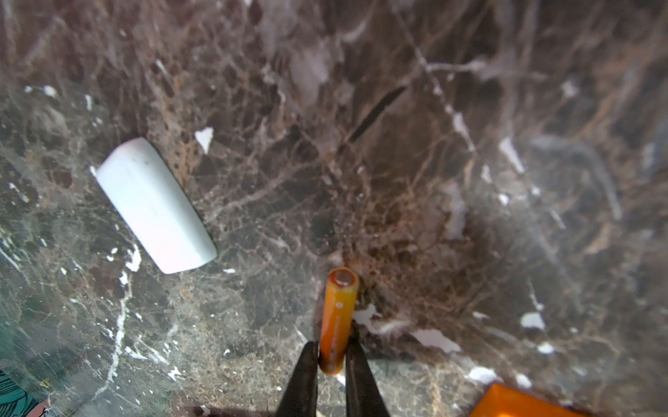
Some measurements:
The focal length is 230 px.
Based on this photo, what's the distance between the spot at 74,64 and the white battery cover seen at 155,206 (cm)?
Answer:
5.1
Distance of the white battery cover seen at 155,206 from camera < 14 cm? Write 1 for yes and 0 for no.
Answer:
1
Check whether the distance from the camera to the spot at 533,355 is below 3.9 cm. Write 1 for yes and 0 for no.
Answer:
0
In this picture, how far from the camera is the spot at 74,64 (cm)?
Answer:
8.0
